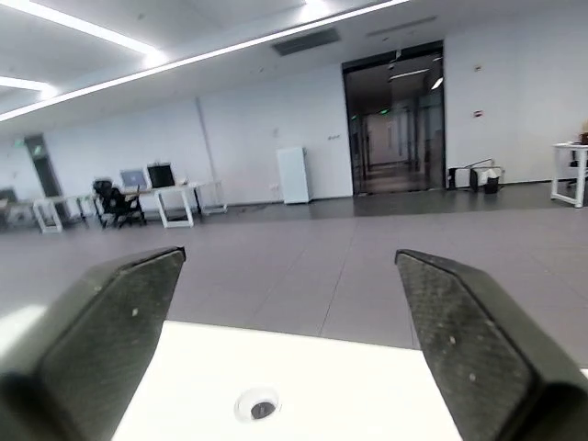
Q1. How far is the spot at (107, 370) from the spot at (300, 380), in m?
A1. about 0.346 metres

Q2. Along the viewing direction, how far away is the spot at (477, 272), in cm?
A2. about 6.8 centimetres

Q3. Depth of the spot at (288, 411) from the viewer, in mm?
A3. about 326 millimetres

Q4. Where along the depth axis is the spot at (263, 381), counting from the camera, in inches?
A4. about 14.7 inches

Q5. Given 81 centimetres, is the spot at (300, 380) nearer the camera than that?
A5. yes

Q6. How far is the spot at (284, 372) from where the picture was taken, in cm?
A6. about 38.4 centimetres

